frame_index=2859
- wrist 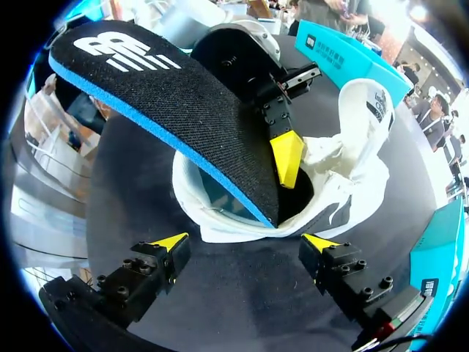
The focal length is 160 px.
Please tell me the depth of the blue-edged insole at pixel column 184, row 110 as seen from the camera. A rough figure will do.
0.06 m

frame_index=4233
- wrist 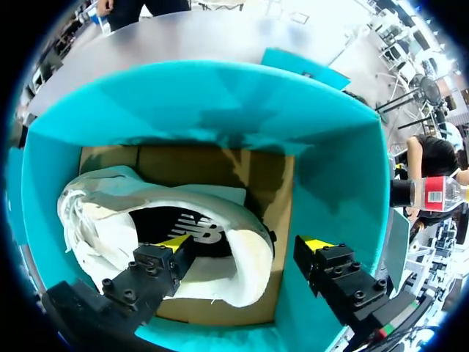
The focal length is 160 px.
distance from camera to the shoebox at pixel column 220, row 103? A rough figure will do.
0.09 m

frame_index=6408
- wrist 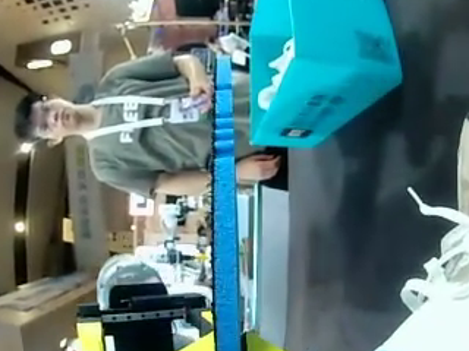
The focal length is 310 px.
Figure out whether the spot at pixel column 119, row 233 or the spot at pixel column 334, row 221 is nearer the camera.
the spot at pixel column 334, row 221

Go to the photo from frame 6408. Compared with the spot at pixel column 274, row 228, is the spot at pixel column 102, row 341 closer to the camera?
yes

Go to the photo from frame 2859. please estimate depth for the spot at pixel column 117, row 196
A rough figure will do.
0.19 m

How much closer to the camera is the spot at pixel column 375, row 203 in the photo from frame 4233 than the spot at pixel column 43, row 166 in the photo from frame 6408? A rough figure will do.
5.97 m

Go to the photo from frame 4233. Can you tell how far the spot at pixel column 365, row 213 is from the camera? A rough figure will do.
0.08 m

